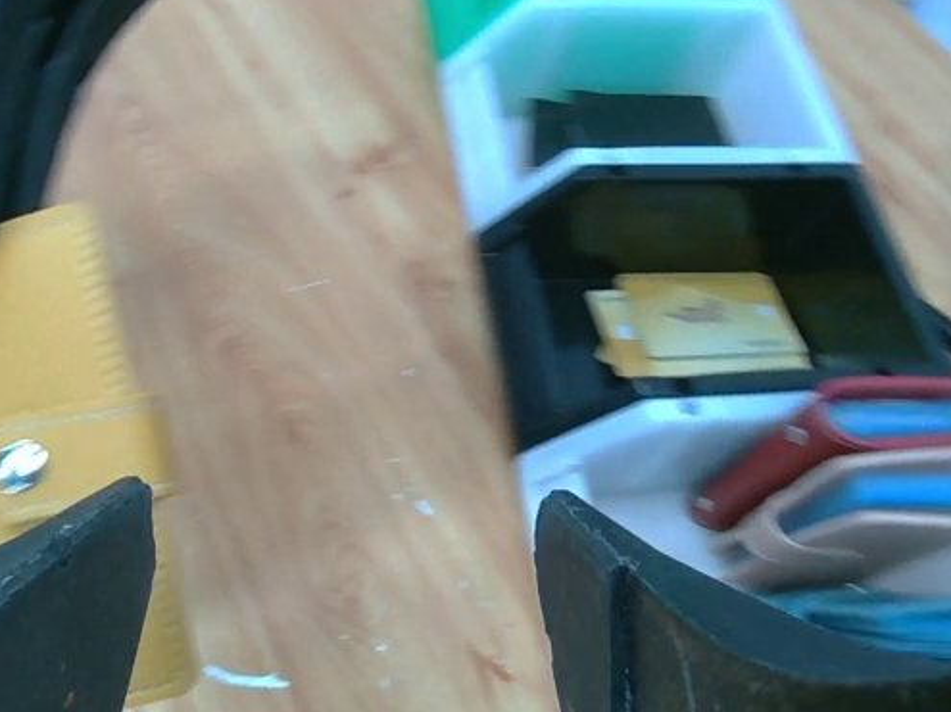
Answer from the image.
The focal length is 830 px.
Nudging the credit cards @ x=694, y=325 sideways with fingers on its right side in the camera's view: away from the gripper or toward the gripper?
toward the gripper
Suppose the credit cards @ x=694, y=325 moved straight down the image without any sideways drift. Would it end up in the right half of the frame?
yes
